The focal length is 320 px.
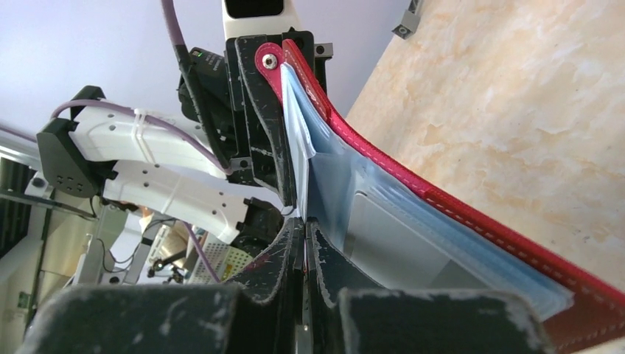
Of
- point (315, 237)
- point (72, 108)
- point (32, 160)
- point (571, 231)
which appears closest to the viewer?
point (315, 237)

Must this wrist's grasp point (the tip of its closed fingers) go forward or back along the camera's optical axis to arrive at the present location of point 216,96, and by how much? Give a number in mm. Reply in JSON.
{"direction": "forward", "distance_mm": 150}

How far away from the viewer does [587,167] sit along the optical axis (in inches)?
8.30

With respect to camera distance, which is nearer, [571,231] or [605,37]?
[571,231]

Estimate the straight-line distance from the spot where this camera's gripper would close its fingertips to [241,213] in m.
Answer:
0.369

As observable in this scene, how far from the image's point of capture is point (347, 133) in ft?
0.392

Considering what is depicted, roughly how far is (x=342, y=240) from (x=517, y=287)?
0.064 meters

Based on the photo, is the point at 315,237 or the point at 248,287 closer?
the point at 248,287

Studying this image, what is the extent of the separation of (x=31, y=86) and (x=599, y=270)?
0.940m

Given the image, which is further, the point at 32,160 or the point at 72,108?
the point at 32,160

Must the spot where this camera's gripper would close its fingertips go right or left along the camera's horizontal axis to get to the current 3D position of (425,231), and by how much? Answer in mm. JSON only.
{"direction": "right", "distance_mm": 42}

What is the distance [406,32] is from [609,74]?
1.252 ft

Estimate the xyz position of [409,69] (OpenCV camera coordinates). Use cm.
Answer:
(15.6, -17.7, 51.3)

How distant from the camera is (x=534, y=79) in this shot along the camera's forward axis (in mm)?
278

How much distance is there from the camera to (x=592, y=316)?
8.2 cm

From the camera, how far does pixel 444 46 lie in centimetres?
43.8

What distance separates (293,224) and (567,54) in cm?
27.9

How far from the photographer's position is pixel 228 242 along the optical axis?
49.2 centimetres

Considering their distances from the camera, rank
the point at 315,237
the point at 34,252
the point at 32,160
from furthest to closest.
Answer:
the point at 34,252 → the point at 32,160 → the point at 315,237

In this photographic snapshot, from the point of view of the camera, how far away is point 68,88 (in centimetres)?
68.0

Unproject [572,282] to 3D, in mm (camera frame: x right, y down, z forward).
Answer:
(68, 27, 83)

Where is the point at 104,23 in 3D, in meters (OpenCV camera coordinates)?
(-0.415, -0.310, 0.627)

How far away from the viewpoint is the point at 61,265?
12.551ft

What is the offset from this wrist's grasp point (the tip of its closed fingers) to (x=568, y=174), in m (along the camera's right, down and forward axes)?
(0.183, -0.024, 0.071)

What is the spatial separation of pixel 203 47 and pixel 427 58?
45.5cm

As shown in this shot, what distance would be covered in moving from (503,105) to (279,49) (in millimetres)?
224

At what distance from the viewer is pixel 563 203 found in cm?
21.7
